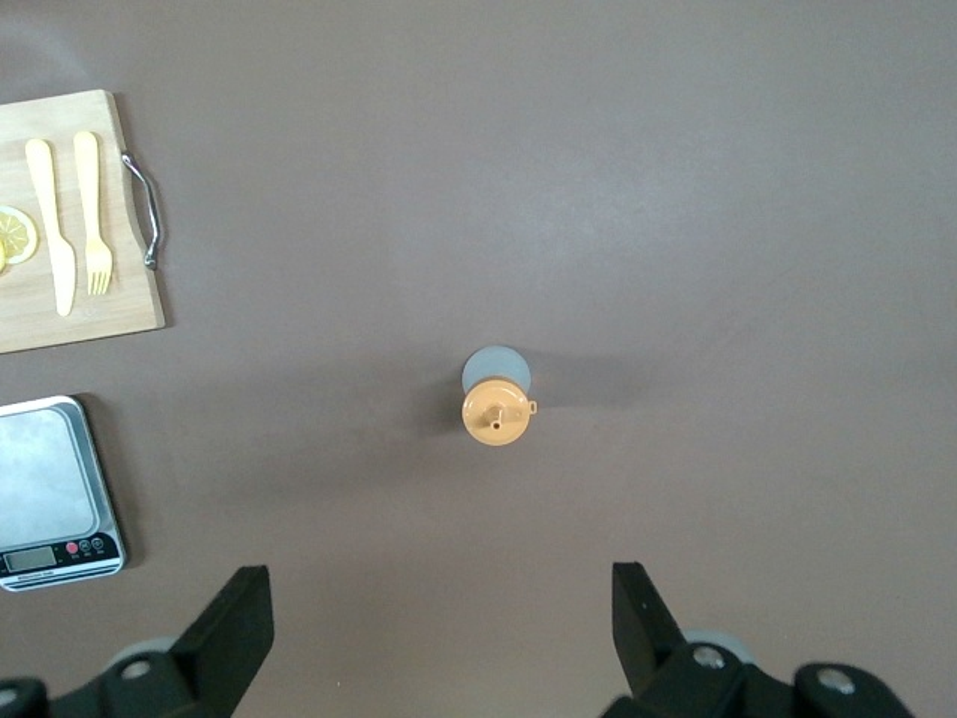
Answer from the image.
| left or right from the fingertips to the bottle at pixel (500, 406) | right |
| forward end effector travel left to the bottle at pixel (500, 406) (cm) | 28.6 |
